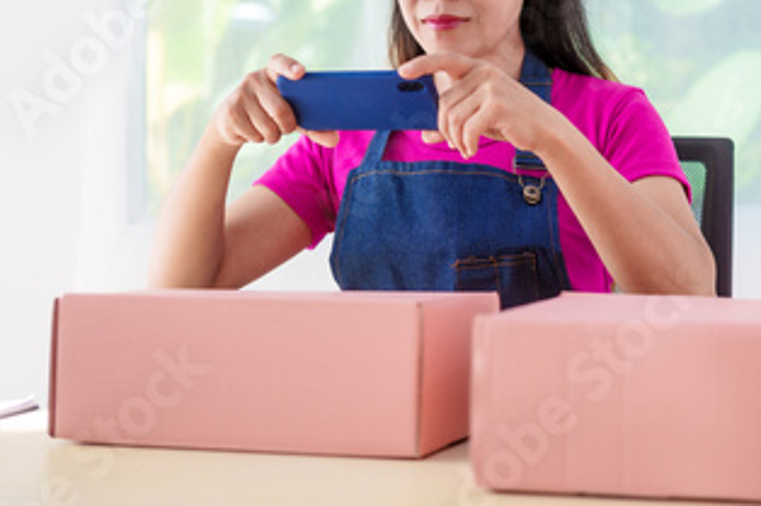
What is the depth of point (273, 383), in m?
0.737
